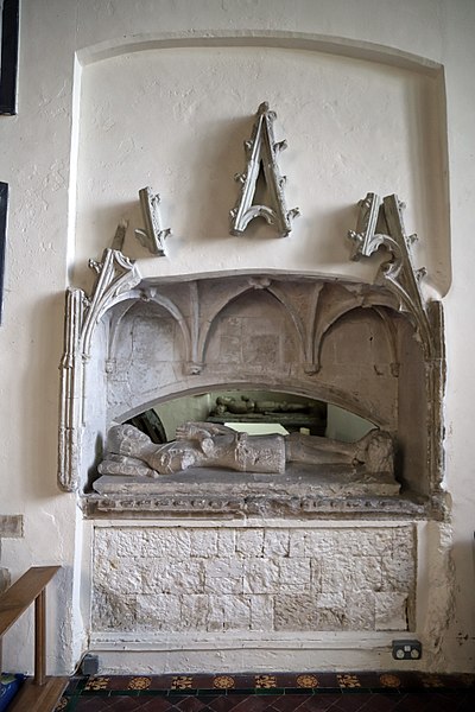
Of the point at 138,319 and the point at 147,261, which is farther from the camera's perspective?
the point at 138,319

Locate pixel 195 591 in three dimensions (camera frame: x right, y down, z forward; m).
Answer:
(-0.26, 1.46, 2.90)

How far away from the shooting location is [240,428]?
5.66 meters

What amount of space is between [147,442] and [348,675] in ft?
6.26

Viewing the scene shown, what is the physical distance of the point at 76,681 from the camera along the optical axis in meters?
2.75

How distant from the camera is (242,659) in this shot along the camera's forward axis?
113 inches

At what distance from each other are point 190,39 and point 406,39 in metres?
1.38

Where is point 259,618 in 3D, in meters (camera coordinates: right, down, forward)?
(0.14, 1.62, 2.90)

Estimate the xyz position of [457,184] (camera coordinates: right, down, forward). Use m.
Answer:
(1.38, -1.08, 2.95)

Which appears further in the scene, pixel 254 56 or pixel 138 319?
pixel 138 319

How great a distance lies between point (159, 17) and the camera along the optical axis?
3000 mm

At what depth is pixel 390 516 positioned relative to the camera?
290 centimetres

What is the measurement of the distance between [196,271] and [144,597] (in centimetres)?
204

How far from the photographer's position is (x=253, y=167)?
2.88m

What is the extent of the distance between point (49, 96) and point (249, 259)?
164 cm

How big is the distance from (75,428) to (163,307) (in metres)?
1.16

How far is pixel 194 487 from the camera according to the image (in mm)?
2953

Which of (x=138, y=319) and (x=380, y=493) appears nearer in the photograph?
(x=380, y=493)

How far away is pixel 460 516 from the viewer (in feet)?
9.44

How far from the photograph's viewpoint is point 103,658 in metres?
2.86

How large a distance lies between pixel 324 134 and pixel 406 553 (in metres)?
2.68
